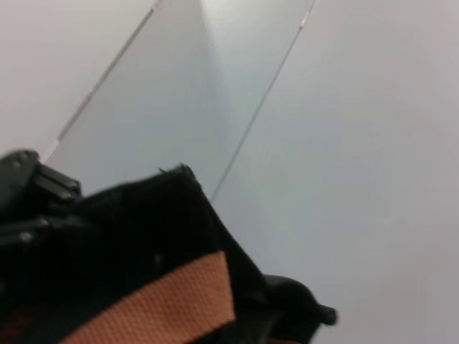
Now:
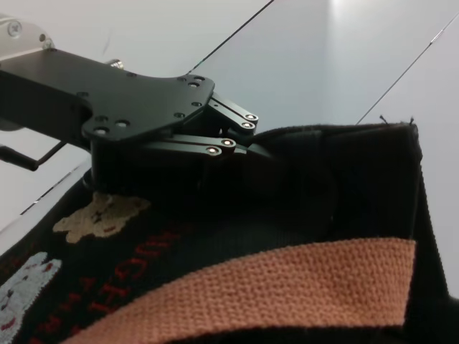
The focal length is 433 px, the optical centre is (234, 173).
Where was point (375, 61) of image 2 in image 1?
[256, 56]
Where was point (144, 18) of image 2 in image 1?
[21, 67]
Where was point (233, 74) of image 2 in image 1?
[129, 99]
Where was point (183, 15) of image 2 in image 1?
[61, 54]
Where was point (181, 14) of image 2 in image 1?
[60, 54]
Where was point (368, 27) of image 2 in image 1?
[243, 26]
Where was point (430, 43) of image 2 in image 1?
[300, 28]
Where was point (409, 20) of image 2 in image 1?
[276, 11]
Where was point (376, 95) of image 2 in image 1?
[265, 88]
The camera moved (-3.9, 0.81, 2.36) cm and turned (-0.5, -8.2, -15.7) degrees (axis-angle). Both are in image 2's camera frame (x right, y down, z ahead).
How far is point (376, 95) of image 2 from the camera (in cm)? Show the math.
Match in image 1: (265, 88)
Lens distortion: small
Without the rotation = (265, 88) rotated by (0.5, 8.2, 15.7) degrees = (351, 102)
Shift in x = 351 - 376 = -25 px
Pixels from centre = 351 - 234 = 117 px
Depth = (focal length * move right - pixels from centre * move ahead) / shift = (433 * (-3.9) - 117 * 2.36) / (-25) = (-1688.7 - 276.12) / (-25) = -1964.82 / (-25) = 78.6 cm
